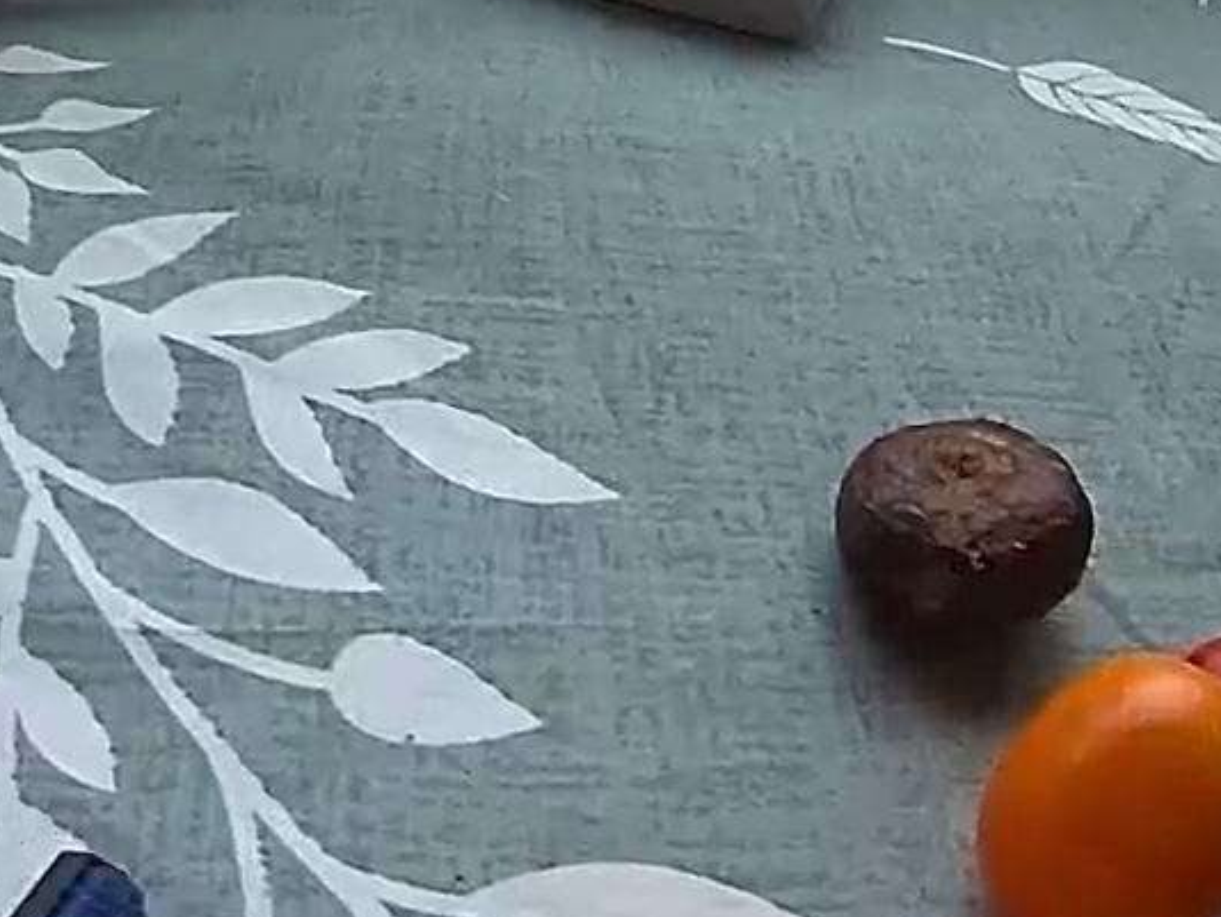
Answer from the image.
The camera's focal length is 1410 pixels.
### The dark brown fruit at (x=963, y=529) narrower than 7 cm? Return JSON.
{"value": true}

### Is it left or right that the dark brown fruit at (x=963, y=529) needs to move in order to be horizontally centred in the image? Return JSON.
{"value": "left"}

